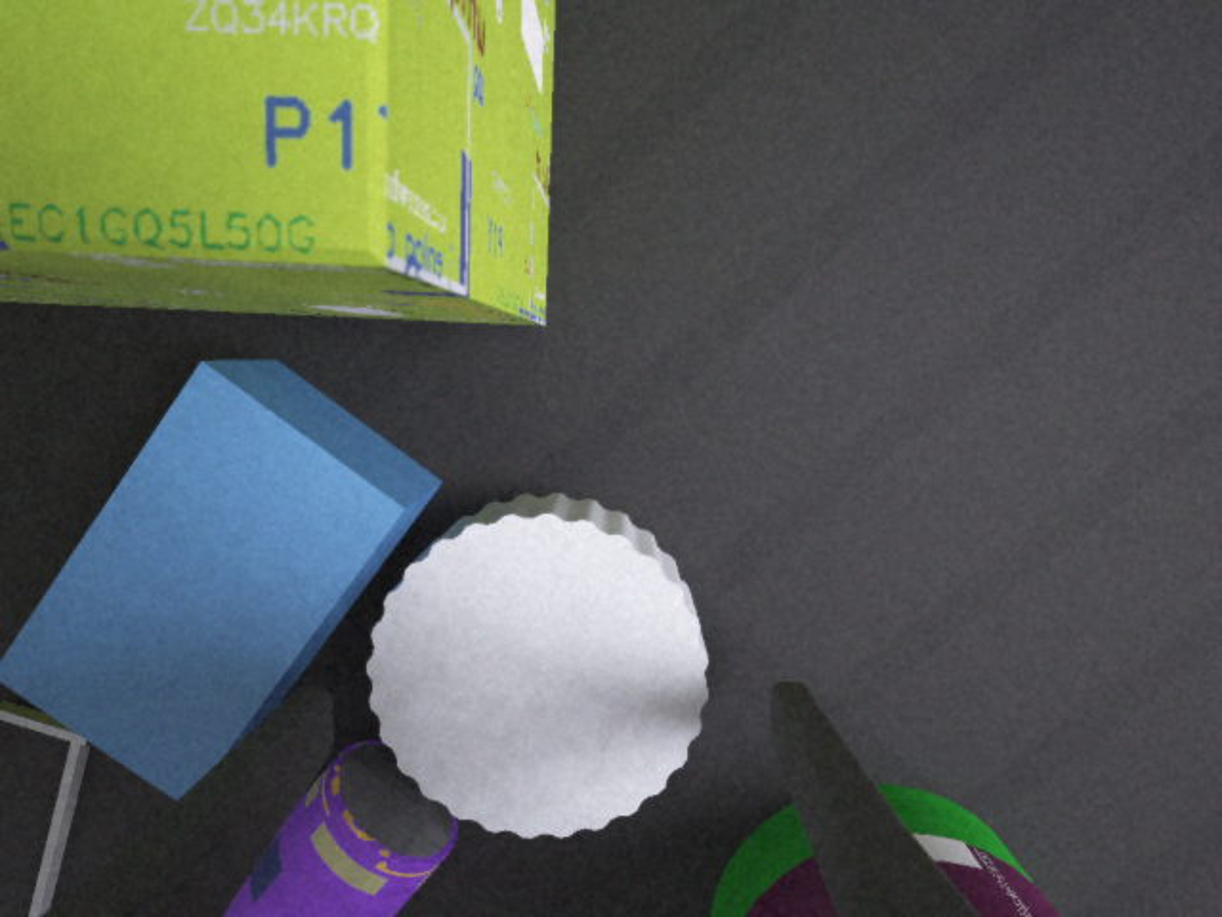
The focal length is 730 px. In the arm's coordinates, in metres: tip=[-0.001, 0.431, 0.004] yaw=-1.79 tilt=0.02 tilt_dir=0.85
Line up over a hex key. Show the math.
Hex key: at (63, 797)
Going straight down, the gripper lands at: (552, 708)
Error right in the picture ≈ -0.096 m
Error up in the picture ≈ -0.025 m
Picture right, in the arm's axes = (cos(yaw), sin(yaw)) = (cos(-1.79), sin(-1.79)) = (-0.217, -0.976)
Picture up, in the arm's axes = (-sin(yaw), cos(yaw)) = (0.976, -0.217)
Move = error right × picture right + error up × picture up = -0.096 × (-0.217, -0.976) + (-0.025) × (0.976, -0.217) = (-0.004, 0.099) m
Goal = tip + move = (-0.001, 0.431) + (-0.004, 0.099) = (-0.005, 0.530) m
Distance to move = √((-0.004)² + 0.099²) = 0.099 m
Already lined up (within 0.02 m)? 0.099 ≥ 0.02, so no
